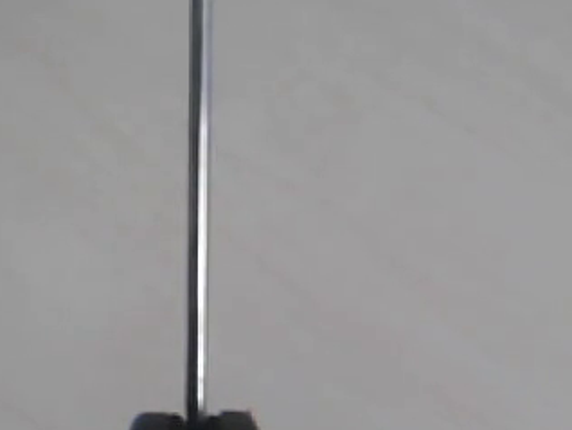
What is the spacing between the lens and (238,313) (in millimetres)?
341

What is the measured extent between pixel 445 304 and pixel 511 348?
0.098 ft

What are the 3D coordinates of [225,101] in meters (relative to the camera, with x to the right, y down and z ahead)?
(-0.023, -0.044, 0.344)

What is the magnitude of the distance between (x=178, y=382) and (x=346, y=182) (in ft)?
0.330

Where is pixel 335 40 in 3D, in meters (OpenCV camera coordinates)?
(0.019, -0.068, 0.350)

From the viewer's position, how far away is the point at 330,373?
0.343 meters

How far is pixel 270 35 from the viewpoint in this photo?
348mm

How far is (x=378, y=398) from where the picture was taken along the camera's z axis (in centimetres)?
34.4

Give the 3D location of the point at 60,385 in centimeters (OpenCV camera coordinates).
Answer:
(-8.7, 6.6, 33.3)

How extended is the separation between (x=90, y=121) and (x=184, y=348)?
9.5 cm

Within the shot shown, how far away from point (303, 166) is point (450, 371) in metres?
0.096

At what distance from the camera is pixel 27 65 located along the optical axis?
33.9cm

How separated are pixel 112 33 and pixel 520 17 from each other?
15.7 cm

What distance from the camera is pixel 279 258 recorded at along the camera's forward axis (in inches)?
13.52

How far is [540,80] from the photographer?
1.169 ft

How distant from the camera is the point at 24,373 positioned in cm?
33.2

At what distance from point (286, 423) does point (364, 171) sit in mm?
101

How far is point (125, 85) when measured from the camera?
1.121ft
